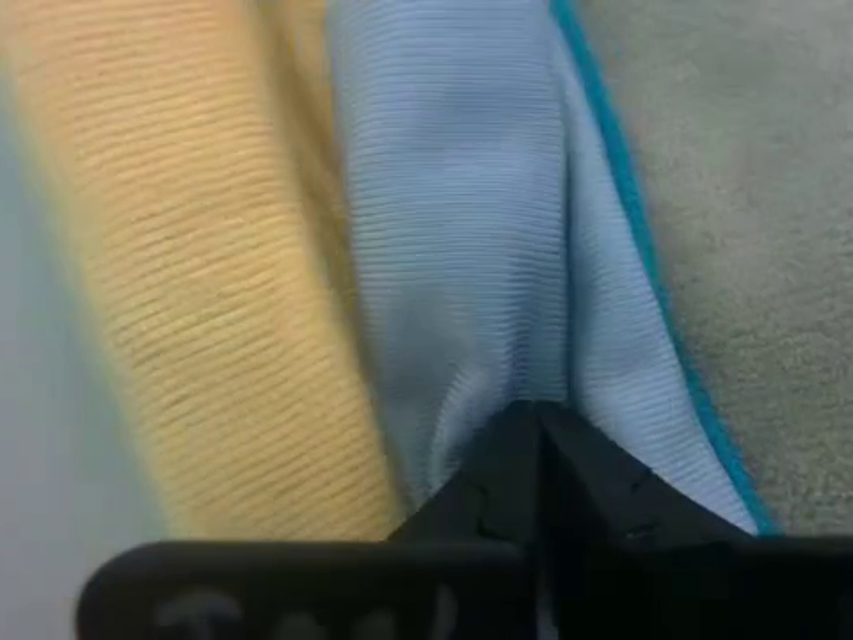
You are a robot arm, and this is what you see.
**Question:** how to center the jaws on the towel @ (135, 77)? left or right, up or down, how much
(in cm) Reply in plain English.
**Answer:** Needs 7.0 cm left and 6.1 cm up to point at the towel @ (135, 77).

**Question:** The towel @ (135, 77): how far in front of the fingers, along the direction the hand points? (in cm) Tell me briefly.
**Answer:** Roughly 1.3 cm ahead of the tips.

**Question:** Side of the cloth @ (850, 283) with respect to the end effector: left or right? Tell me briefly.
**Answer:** Looks like right.

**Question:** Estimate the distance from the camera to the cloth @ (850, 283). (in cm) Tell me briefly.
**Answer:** About 9.7 cm.

